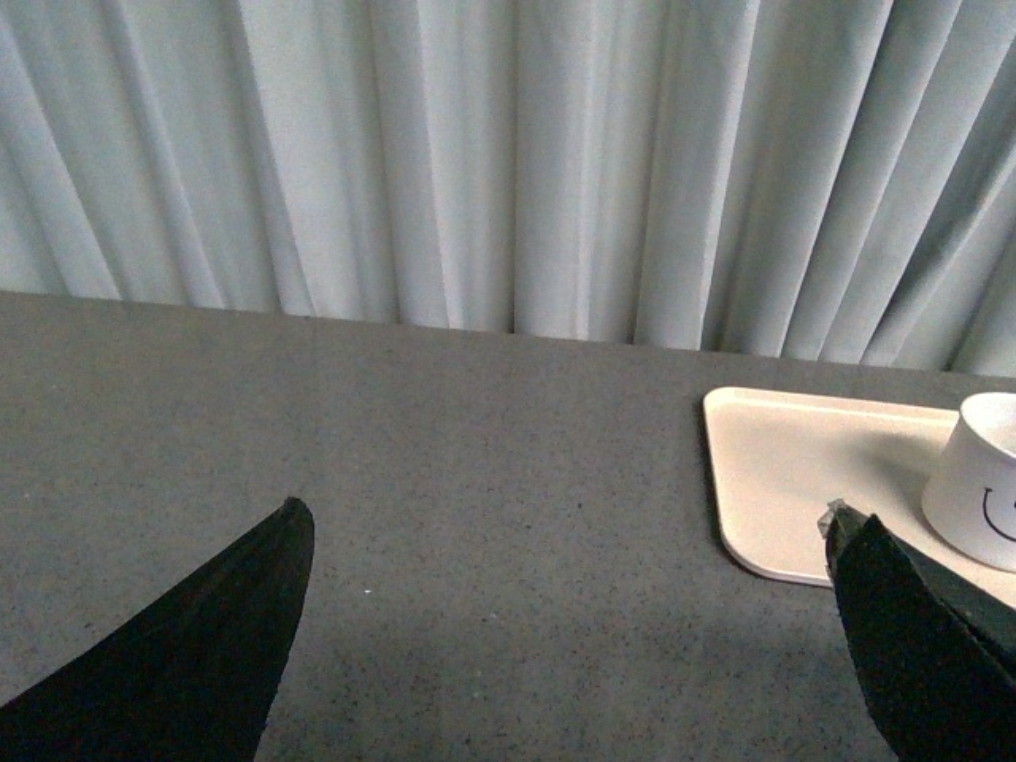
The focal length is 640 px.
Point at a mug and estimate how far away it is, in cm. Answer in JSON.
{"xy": [969, 500], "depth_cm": 40.2}
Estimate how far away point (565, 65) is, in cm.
53.9
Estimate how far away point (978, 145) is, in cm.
53.5
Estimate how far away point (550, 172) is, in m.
0.594
